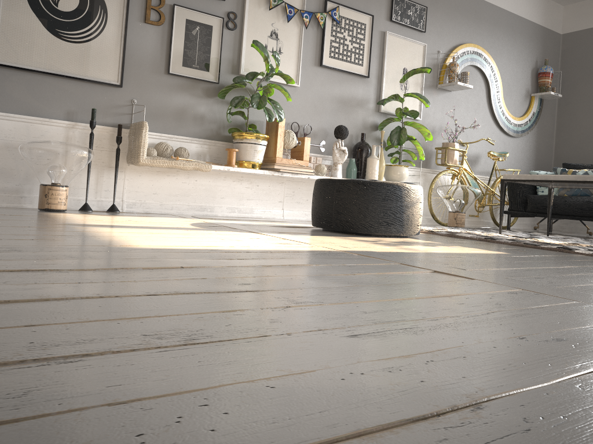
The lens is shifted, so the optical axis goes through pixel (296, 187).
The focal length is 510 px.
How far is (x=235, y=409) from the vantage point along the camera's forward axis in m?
0.52

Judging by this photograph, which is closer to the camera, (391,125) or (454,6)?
(391,125)

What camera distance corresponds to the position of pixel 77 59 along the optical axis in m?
3.47

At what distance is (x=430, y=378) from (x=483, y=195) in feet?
17.7

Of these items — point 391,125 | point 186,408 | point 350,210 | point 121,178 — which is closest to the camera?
point 186,408

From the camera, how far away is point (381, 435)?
1.59 ft

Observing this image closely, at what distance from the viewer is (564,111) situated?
6.74 meters

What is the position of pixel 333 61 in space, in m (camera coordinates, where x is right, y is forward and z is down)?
(0.34, 4.69, -1.15)

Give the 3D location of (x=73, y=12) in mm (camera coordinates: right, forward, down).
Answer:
(-1499, 3449, -1178)

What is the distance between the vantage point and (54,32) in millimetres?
3389

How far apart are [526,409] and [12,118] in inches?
137

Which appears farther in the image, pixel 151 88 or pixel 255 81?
pixel 255 81

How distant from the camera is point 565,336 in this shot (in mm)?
923

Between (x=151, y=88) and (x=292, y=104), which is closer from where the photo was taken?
(x=151, y=88)

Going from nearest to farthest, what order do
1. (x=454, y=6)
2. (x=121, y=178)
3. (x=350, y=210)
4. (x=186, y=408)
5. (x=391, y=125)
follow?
(x=186, y=408), (x=350, y=210), (x=121, y=178), (x=391, y=125), (x=454, y=6)

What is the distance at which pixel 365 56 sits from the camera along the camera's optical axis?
491 centimetres

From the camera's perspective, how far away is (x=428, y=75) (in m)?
5.44

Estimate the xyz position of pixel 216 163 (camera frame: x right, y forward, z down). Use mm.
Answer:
(-614, 3953, -179)

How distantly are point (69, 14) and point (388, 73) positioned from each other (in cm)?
293

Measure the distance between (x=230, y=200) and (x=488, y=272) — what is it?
2.68 meters

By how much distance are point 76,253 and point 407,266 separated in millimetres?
1079

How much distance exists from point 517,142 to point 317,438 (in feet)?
21.5

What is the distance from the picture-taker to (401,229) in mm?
3116
